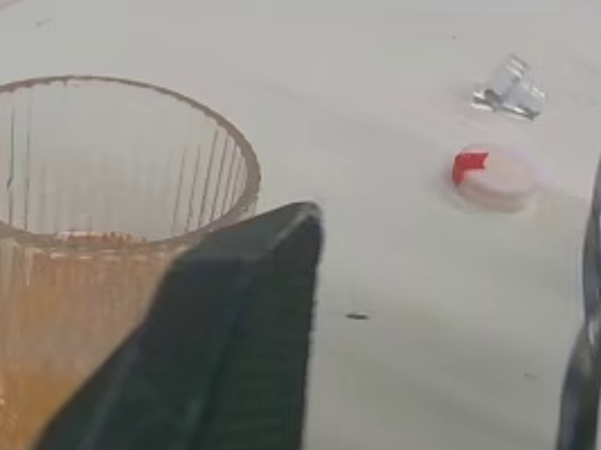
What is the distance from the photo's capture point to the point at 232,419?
0.222 feet

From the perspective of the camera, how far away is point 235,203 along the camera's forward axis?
0.678 feet

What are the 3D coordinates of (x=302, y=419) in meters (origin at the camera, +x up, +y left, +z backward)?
(-0.018, -0.001, -0.087)

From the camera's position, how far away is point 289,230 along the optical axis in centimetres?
8.7

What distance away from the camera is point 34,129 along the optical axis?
0.226 m

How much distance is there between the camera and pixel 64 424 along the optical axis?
6.8 centimetres

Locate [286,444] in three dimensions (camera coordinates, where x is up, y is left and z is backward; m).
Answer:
(-0.019, 0.001, -0.080)

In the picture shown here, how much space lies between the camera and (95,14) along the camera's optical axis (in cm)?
46.3

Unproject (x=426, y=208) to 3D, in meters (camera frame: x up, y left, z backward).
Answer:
(0.007, -0.053, -0.376)

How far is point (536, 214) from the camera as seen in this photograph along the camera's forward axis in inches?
15.16

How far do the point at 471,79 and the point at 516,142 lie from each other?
0.063 meters

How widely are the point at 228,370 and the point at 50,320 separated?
0.137 meters

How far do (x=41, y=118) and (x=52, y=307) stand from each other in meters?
0.054

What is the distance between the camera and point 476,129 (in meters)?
0.438

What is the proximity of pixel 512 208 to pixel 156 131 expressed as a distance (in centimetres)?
19.8

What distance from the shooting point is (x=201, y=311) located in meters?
0.074

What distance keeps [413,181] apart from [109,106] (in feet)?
0.601

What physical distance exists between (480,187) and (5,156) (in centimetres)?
22.5
